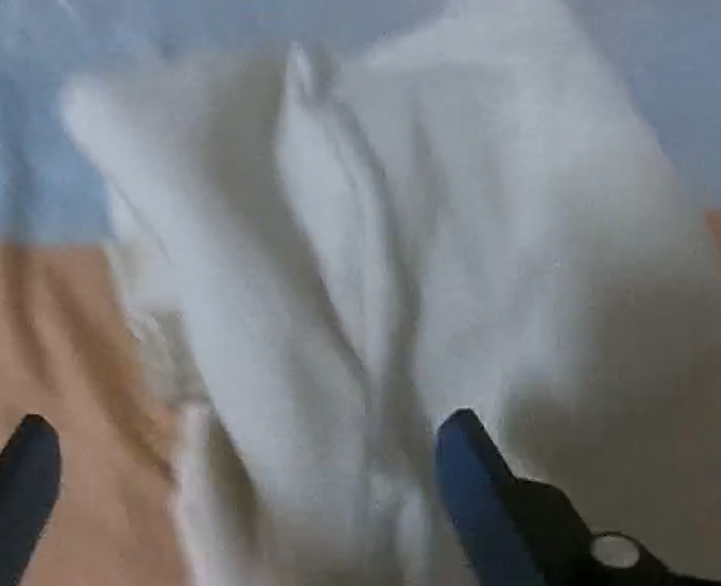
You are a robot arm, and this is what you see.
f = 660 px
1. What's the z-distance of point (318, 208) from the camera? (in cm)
20.1 cm, roughly.
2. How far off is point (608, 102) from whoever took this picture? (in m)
Approximately 0.218 m.
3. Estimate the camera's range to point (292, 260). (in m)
About 0.191 m from the camera.
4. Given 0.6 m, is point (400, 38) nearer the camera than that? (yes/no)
yes
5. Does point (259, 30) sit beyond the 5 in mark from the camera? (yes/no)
yes
